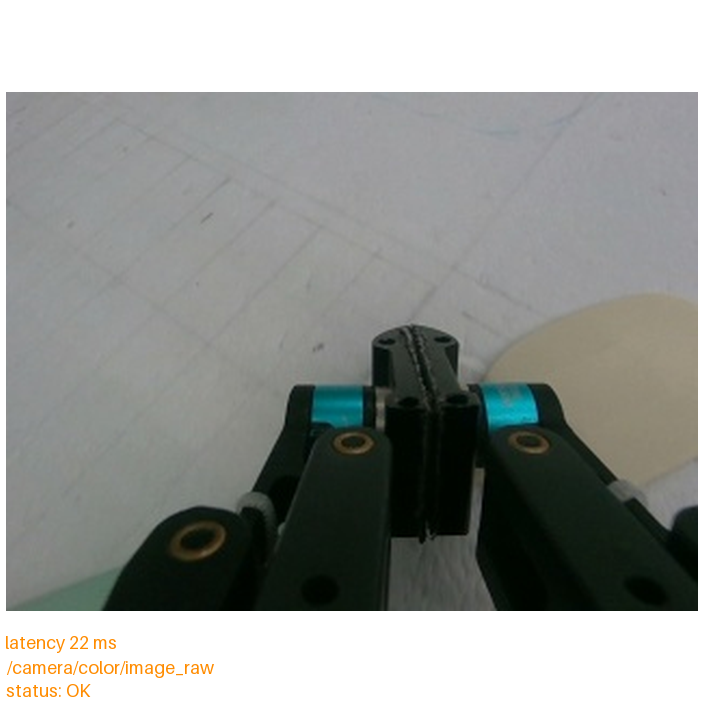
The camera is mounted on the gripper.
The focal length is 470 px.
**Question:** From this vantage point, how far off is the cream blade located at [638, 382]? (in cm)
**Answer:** 10.7

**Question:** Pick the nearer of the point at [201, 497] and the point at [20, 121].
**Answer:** point at [201, 497]

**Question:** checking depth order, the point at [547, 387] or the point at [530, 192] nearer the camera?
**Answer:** point at [547, 387]

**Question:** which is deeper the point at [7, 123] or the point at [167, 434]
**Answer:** point at [7, 123]

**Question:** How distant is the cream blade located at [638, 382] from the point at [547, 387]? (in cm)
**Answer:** 4.1

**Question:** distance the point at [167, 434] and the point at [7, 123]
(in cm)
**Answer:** 15.1

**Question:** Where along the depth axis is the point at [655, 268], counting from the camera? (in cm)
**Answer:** 12.1

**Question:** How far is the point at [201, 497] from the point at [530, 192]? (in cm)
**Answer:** 12.2

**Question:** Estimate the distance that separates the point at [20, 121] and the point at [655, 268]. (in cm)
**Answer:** 22.2

